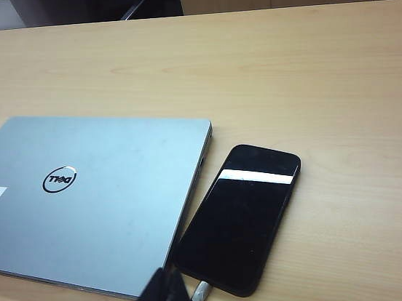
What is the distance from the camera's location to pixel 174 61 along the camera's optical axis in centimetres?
58.9

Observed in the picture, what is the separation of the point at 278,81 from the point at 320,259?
28.0cm

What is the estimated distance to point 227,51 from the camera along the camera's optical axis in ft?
1.905

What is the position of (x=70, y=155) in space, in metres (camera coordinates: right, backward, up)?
(-0.165, -0.421, -0.006)

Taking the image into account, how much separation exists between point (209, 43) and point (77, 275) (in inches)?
18.07

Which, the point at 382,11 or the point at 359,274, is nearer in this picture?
the point at 359,274

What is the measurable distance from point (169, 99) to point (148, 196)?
0.203 meters

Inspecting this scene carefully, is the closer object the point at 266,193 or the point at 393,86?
the point at 266,193

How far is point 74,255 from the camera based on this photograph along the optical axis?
313 millimetres

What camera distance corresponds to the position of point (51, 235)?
335mm

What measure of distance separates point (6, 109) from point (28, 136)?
0.150m

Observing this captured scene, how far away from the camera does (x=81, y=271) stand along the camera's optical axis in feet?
0.983

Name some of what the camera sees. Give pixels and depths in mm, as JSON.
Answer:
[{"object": "closed laptop", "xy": [87, 199], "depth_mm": 361}, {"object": "silver plug", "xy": [202, 292], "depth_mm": 280}, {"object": "phone", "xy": [239, 218], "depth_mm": 318}, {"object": "table", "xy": [343, 90], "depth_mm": 445}]

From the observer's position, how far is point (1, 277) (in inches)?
13.14

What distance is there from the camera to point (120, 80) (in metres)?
0.576

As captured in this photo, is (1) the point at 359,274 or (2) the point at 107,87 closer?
(1) the point at 359,274

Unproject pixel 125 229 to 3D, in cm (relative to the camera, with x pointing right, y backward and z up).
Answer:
(-7.4, -32.4, -7.7)

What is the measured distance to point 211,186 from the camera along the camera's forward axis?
354 millimetres
